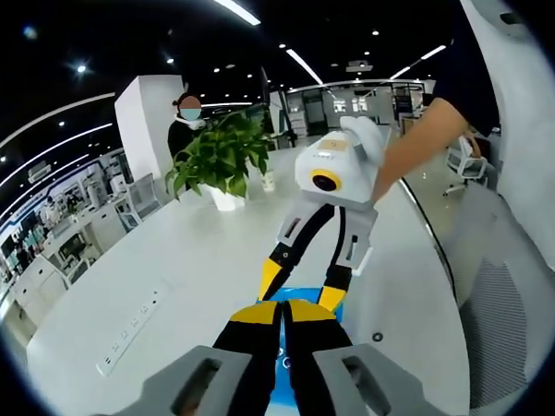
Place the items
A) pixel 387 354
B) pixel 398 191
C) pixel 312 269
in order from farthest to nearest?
1. pixel 398 191
2. pixel 312 269
3. pixel 387 354

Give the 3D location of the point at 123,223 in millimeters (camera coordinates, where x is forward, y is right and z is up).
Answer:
(1940, -1999, -187)

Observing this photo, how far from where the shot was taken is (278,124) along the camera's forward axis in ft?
6.045

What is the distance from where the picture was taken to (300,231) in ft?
0.671

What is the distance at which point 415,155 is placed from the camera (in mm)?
203

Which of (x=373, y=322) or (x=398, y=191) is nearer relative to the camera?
(x=373, y=322)

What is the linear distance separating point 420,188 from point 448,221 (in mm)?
884

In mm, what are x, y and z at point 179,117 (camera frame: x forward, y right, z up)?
(1326, -799, 742)

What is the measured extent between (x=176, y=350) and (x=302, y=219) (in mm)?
304

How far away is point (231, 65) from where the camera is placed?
10.824 feet

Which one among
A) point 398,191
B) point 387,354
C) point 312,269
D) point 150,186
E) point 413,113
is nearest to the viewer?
point 387,354

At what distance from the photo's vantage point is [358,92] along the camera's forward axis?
466.8cm

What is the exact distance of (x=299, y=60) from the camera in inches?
141.81

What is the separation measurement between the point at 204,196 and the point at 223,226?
0.423m

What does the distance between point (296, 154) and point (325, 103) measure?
184.81 inches

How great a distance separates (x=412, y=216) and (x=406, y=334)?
0.334m

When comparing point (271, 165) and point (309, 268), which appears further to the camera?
point (271, 165)

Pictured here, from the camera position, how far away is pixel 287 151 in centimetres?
161.5

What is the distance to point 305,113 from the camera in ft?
17.520

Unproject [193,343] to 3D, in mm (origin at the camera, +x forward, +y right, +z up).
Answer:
(245, -142, -225)

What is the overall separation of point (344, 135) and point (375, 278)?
260mm

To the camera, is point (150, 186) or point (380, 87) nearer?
point (150, 186)

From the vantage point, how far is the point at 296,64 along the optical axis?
12.908 feet
